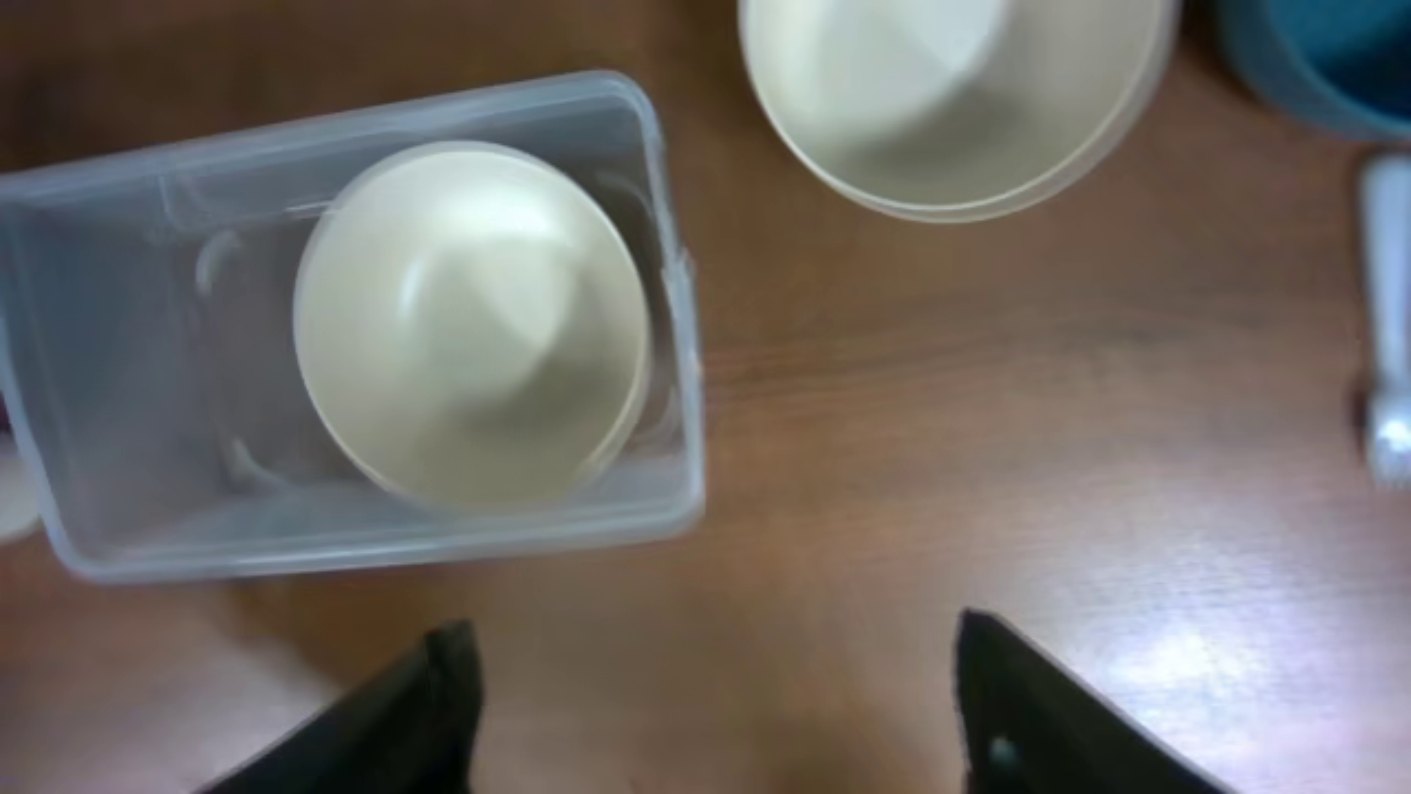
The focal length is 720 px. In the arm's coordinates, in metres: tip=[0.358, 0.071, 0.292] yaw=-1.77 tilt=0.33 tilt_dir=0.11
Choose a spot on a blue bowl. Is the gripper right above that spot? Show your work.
Blue bowl: pixel (1350, 67)
Spot straight below the gripper: (759, 396)
Offset right in the image ≈ 0.276 m
Offset up in the image ≈ 0.162 m
Image right, in the arm's axes = (cos(yaw), sin(yaw)) = (cos(-1.77), sin(-1.77)) = (-0.198, -0.980)
Image up, in the arm's axes = (-sin(yaw), cos(yaw)) = (0.980, -0.198)
Move = offset right × image right + offset up × image up = 0.276 × (-0.198, -0.980) + 0.162 × (0.980, -0.198) = (0.104, -0.303) m
Goal = tip + move = (0.358, 0.071) + (0.104, -0.303) = (0.462, -0.232) m
Distance to move = √(0.104² + (-0.303)²) = 0.320 m
Lined up (within 0.02 m)? 0.320 ≥ 0.02, so no
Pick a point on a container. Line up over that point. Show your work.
Container: pixel (199, 484)
Spot straight below the gripper: (759, 396)
Offset right in the image ≈ -0.320 m
Offset up in the image ≈ -0.053 m
Image right, in the arm's axes = (cos(yaw), sin(yaw)) = (cos(-1.77), sin(-1.77)) = (-0.198, -0.980)
Image up, in the arm's axes = (-sin(yaw), cos(yaw)) = (0.980, -0.198)
Move = offset right × image right + offset up × image up = -0.320 × (-0.198, -0.980) + (-0.053) × (0.980, -0.198) = (0.011, 0.324) m
Goal = tip + move = (0.358, 0.071) + (0.011, 0.324) = (0.369, 0.395) m
Distance to move = √(0.011² + 0.324²) = 0.324 m
Lined up to begin with (within 0.02 m)? 0.324 ≥ 0.02, so no
